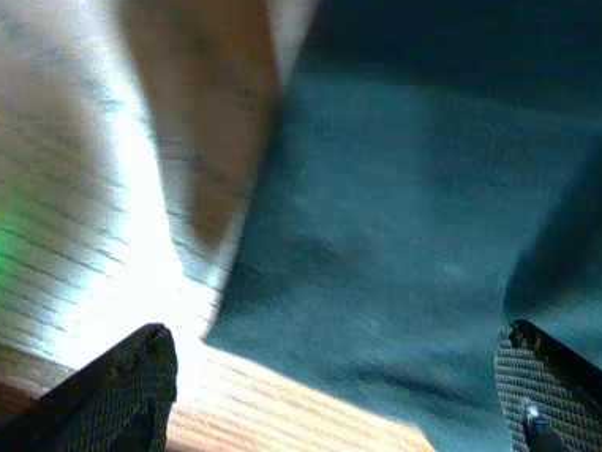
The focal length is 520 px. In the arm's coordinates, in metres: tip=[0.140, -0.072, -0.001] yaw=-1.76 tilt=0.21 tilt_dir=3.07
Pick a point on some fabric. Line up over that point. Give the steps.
Fabric: at (552, 158)
Going straight down, the gripper lands at: (331, 294)
Gap right in the picture ≈ 0.035 m
Gap up in the picture ≈ 0.036 m
Picture right, in the arm's axes = (cos(yaw), sin(yaw)) = (cos(-1.76), sin(-1.76)) = (-0.188, -0.982)
Picture up, in the arm's axes = (-sin(yaw), cos(yaw)) = (0.982, -0.188)
Move = gap right × picture right + gap up × picture up = 0.035 × (-0.188, -0.982) + 0.036 × (0.982, -0.188) = (0.029, -0.041) m
Goal = tip + move = (0.140, -0.072) + (0.029, -0.041) = (0.169, -0.113) m
Length of the move = √(0.029² + (-0.041)²) = 0.050 m
Lined up before the move (within 0.02 m)? 0.050 ≥ 0.02, so no
